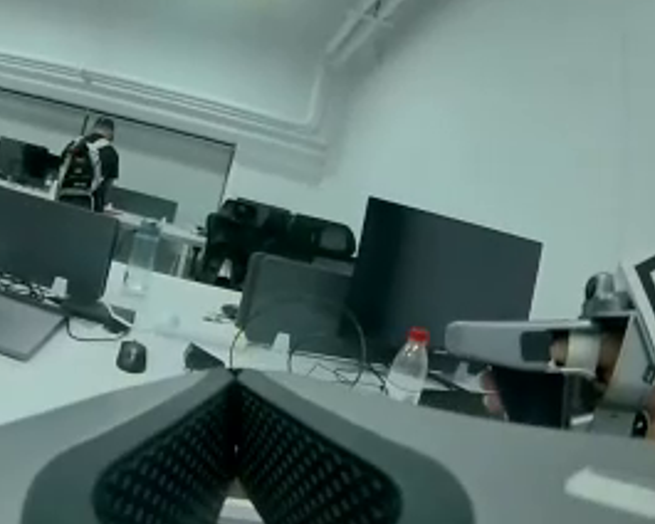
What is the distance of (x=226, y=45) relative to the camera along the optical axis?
3.37 m

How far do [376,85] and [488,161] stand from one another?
1830mm

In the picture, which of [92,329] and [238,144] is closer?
[92,329]

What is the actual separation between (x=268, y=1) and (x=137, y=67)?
1575 millimetres

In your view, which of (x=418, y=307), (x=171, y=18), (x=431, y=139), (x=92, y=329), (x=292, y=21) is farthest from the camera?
(x=292, y=21)

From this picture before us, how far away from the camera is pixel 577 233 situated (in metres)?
1.29

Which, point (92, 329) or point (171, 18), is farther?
point (171, 18)

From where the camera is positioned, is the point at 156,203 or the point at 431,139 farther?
the point at 156,203

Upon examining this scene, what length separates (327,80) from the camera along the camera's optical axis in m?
3.71

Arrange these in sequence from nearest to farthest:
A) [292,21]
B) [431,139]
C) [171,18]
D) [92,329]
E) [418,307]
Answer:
[92,329] < [418,307] < [431,139] < [171,18] < [292,21]

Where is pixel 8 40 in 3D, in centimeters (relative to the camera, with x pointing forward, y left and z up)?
(259.9, 338.7, 232.7)

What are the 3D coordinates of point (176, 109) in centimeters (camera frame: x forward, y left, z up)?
(338.5, 151.7, 155.3)

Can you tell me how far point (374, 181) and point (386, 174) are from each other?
19.1cm

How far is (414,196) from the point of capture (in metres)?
2.40

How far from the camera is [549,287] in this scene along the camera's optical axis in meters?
1.38

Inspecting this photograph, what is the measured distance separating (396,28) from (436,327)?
3.00m

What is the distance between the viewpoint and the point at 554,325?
0.23m

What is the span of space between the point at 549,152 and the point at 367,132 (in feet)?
6.64

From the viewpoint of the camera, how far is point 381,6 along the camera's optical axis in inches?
100.34

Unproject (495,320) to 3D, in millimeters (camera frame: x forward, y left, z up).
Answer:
(1104, -486, -175)

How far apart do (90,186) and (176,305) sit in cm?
188.7

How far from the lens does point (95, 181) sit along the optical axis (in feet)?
7.82

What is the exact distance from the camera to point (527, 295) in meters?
1.14
